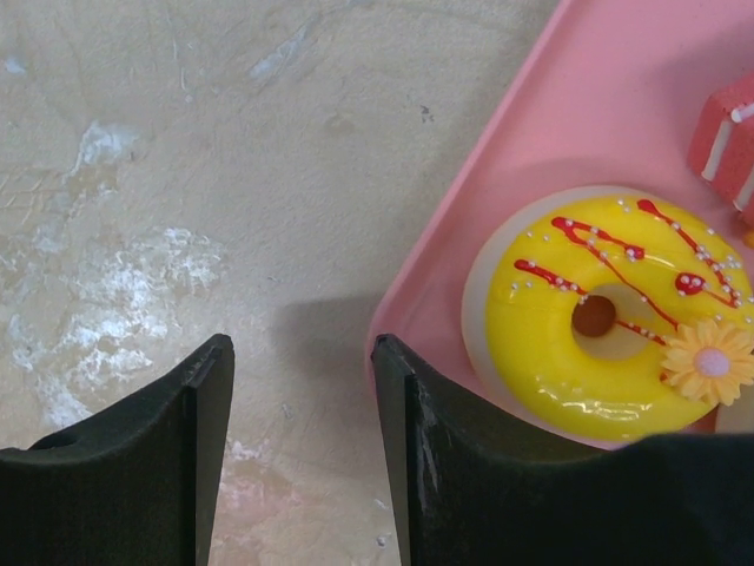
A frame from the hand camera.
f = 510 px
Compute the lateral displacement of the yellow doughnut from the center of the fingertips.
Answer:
7 cm to the right
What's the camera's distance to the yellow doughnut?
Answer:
12 cm
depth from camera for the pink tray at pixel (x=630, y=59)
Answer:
14 cm
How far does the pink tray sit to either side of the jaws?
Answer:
9 cm to the right
